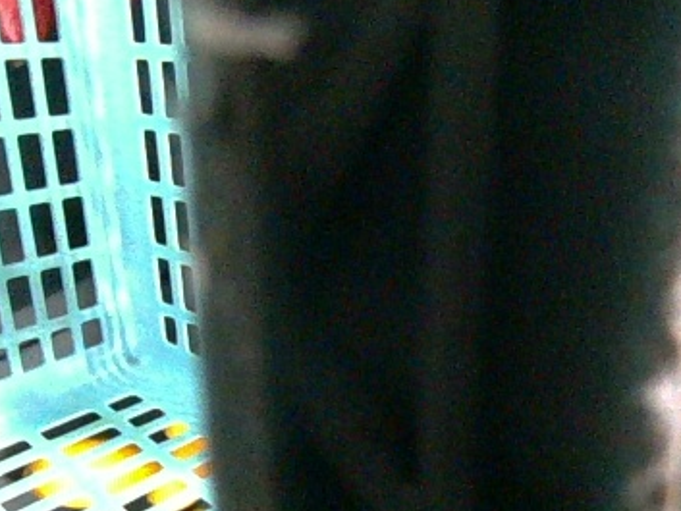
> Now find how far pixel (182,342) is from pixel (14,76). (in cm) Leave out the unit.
12.1
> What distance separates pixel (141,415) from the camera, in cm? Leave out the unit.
37.1
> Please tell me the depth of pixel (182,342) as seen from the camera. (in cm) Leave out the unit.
33.5
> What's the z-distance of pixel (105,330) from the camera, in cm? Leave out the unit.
35.1
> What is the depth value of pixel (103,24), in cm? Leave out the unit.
31.8
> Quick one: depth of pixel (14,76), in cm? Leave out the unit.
31.3
